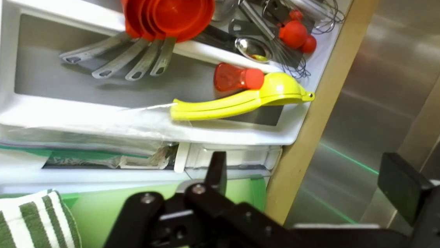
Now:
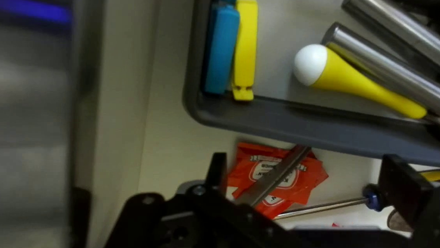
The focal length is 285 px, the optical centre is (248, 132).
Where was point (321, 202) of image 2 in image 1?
out of view
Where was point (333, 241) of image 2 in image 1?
on the gripper
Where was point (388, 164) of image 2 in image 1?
on the gripper
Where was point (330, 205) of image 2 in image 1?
out of view
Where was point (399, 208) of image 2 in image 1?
on the gripper
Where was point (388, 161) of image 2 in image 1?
on the gripper
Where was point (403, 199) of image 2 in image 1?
on the gripper
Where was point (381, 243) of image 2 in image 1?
on the gripper
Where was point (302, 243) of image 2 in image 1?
on the gripper
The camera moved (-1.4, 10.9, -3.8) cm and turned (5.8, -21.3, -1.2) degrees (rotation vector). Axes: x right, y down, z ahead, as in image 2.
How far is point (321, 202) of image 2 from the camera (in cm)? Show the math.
Match in image 1: out of view, so can't triangulate
Estimated depth ~ 29.7 cm
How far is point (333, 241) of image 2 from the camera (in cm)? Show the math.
Match in image 1: it moves with the camera, so can't triangulate
Estimated depth ~ 9.0 cm
